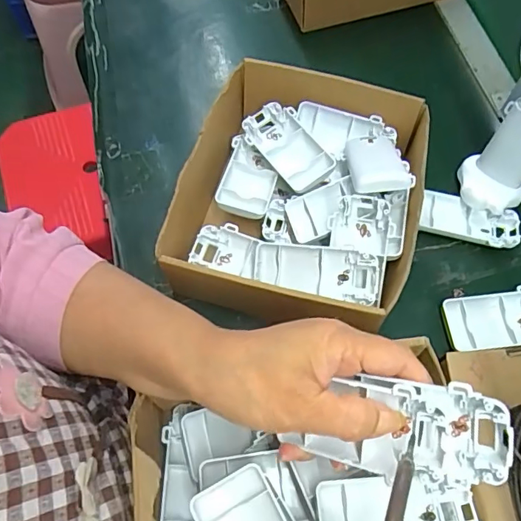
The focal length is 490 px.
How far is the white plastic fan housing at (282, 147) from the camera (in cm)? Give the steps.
Endpoints: (256, 111), (319, 183)
Real size ≈ 8.6 cm
Size in pixels = √((319 - 256)² + (183 - 111)²) = 96 px
Distance = focal length · real size / size in pixels = 490 · 8.6 / 96 = 43.9 cm
